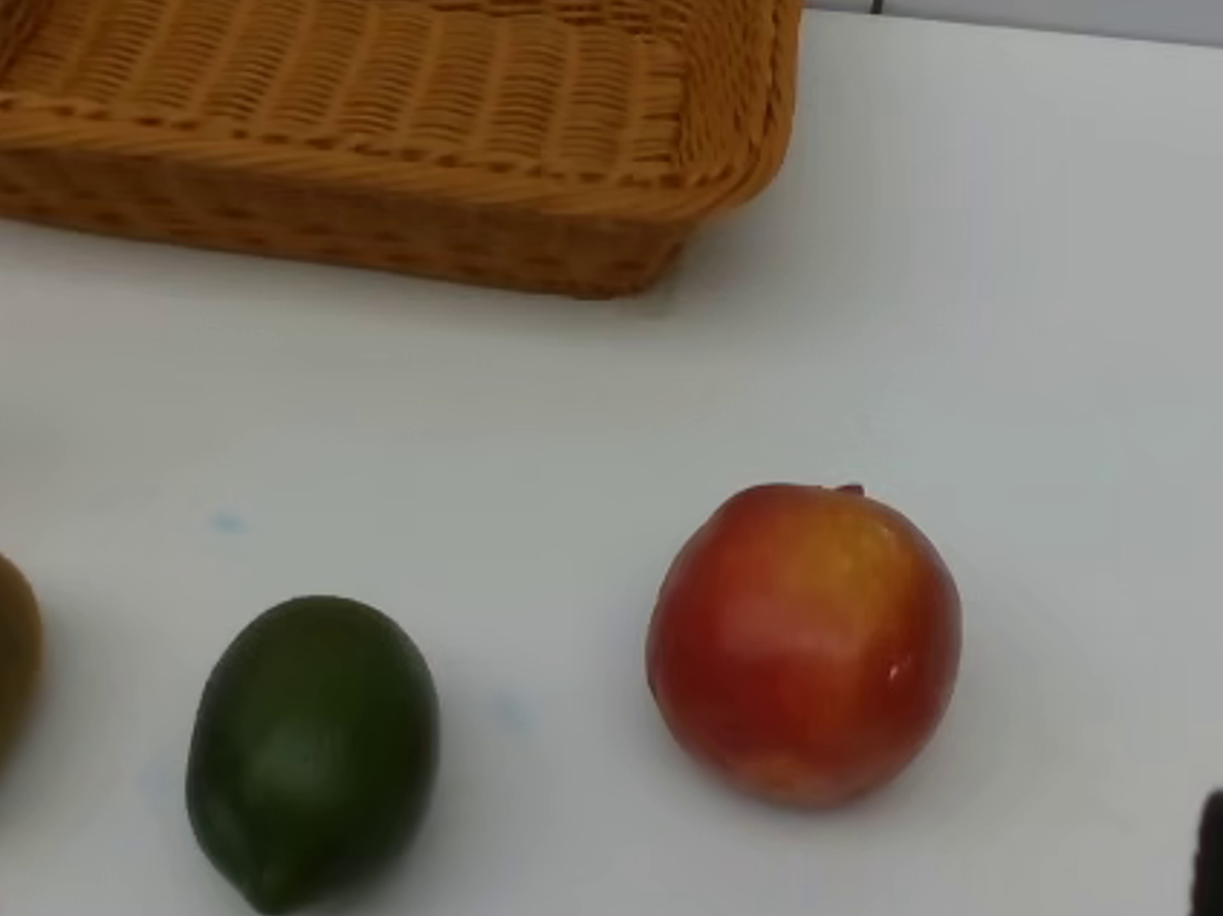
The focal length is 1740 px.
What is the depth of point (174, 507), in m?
0.504
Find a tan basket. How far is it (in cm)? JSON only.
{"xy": [241, 27], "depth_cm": 64.7}
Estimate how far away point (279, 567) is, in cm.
48.9
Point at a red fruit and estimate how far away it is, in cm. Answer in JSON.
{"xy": [802, 654], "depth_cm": 40.1}
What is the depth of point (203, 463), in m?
0.516
